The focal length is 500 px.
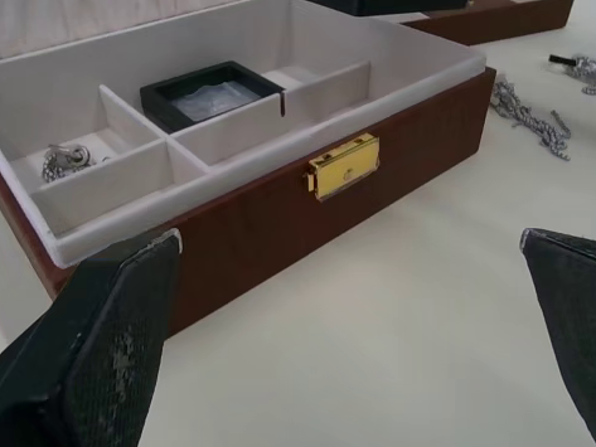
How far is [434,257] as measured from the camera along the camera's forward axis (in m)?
0.219

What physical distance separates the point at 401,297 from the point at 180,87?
0.196 m

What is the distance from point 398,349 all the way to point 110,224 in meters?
0.109

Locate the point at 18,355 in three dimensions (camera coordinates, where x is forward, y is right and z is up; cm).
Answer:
(6.3, -3.5, -1.6)

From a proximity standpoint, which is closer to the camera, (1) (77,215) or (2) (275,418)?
(2) (275,418)

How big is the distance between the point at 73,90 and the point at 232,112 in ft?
0.314

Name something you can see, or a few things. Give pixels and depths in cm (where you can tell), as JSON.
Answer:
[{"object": "chain", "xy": [63, 160]}, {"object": "tray", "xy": [509, 9], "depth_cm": 39.7}]

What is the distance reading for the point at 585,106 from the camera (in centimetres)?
31.8

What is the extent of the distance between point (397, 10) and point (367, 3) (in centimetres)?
1.6

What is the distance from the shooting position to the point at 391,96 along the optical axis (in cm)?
21.2

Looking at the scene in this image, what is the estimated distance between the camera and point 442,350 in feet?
0.597

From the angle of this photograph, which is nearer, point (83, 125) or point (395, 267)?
point (395, 267)

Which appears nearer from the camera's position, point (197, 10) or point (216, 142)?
point (216, 142)

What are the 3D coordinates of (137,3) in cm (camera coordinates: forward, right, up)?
(30.7, -10.1, 13.9)

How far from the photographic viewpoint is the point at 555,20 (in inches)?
16.63

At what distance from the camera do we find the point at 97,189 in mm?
230

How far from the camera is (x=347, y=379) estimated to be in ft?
0.575

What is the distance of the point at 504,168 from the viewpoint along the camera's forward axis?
26.9cm
